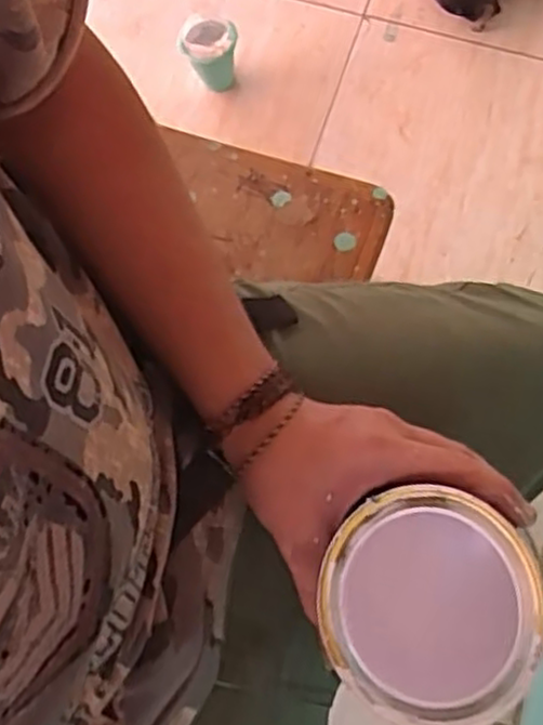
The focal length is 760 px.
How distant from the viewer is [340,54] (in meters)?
1.03

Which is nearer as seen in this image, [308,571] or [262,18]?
[308,571]

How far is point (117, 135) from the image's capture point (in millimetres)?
352

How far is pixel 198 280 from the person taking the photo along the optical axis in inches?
15.06

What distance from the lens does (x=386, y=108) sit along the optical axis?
0.99 m

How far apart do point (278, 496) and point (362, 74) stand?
2.602 ft

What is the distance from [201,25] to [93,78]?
69.2 cm

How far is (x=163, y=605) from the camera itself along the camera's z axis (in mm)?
383

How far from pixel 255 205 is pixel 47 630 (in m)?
0.39

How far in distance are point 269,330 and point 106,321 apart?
0.373ft

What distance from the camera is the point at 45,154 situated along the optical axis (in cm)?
34.2

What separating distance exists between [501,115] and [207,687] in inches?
32.50

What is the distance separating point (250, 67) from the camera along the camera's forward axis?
1.04 metres

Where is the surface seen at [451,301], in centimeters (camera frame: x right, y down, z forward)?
(12.2, -4.2, 50.8)

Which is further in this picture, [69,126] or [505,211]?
[505,211]

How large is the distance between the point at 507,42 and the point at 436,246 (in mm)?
332

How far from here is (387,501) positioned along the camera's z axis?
36.1 cm

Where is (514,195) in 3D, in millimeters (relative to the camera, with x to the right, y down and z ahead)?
(321, -220, 962)

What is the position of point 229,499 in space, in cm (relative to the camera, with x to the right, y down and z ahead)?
(-2.1, 7.0, 41.7)

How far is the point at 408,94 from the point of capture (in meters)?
0.99

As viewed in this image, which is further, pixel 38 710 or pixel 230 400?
pixel 230 400

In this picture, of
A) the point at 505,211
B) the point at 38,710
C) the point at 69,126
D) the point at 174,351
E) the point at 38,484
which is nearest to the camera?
the point at 38,484

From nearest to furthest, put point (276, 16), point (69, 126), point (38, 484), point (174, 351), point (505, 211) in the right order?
point (38, 484) < point (69, 126) < point (174, 351) < point (505, 211) < point (276, 16)
